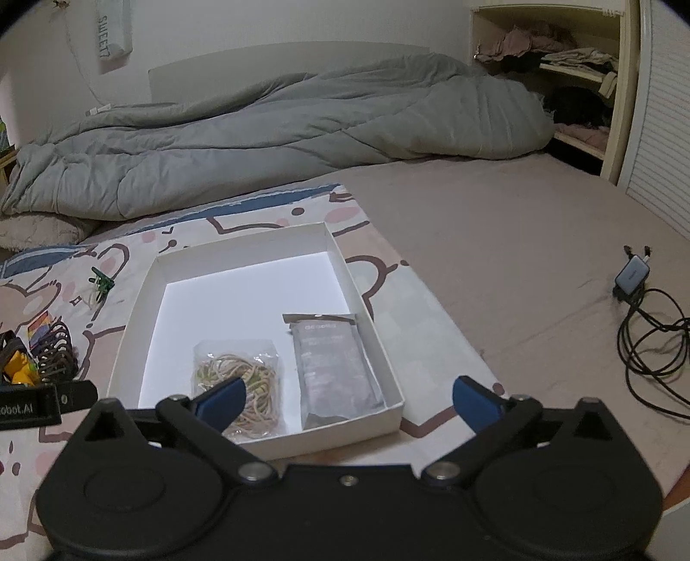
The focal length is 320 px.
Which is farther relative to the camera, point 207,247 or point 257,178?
point 257,178

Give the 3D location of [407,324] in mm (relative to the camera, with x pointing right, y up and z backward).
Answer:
(61, -27, -345)

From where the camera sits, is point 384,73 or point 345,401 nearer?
point 345,401

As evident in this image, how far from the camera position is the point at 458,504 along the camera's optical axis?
1.77 inches

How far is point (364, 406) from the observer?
0.272 metres

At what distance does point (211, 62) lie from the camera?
34.66 inches

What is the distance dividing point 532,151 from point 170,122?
121.8 centimetres

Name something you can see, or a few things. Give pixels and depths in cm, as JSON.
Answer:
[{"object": "white box", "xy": [244, 302], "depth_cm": 40.5}]

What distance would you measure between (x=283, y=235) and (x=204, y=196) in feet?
1.248

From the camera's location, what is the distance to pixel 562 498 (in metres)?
0.039

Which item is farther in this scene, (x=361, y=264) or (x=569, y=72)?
(x=569, y=72)

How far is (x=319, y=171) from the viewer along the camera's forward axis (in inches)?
30.26

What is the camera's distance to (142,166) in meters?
0.655

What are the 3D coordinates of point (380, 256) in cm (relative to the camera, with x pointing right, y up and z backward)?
(3.9, 5.9, -44.1)

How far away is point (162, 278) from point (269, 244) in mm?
178

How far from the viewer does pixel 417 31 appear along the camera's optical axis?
1.004 meters

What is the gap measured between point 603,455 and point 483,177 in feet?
2.772

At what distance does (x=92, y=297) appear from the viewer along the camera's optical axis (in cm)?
43.2
